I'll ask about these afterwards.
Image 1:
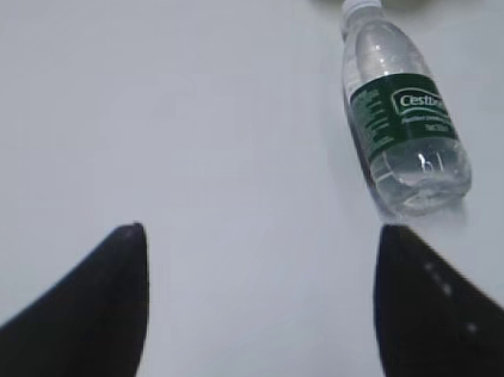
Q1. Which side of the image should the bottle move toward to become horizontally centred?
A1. left

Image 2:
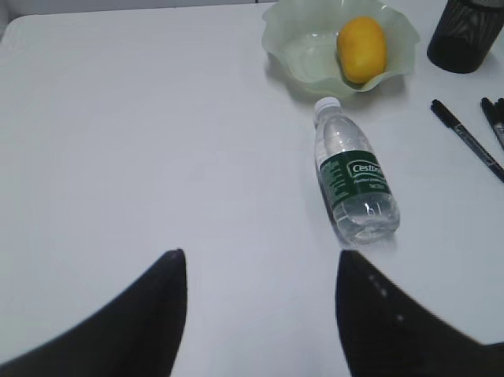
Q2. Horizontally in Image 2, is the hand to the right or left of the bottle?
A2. left

